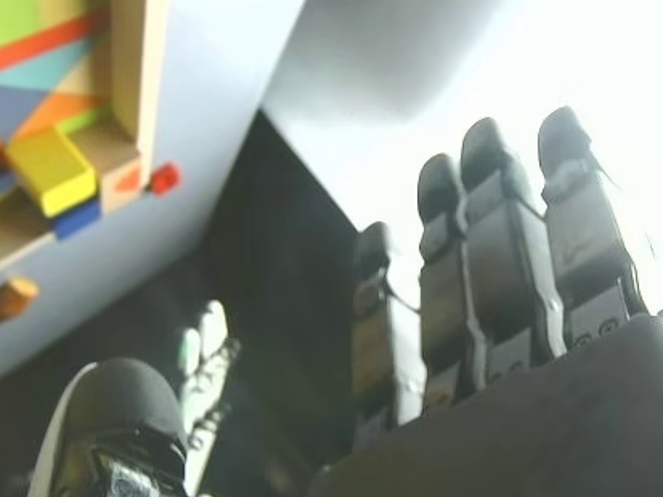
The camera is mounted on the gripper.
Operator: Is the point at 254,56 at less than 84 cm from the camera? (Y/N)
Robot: Y
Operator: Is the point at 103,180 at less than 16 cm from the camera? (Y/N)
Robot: N
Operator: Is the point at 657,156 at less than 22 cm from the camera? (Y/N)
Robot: N
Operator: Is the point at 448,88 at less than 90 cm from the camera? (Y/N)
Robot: Y
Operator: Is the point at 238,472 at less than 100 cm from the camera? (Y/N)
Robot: Y
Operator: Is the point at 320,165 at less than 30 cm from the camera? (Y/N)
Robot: N
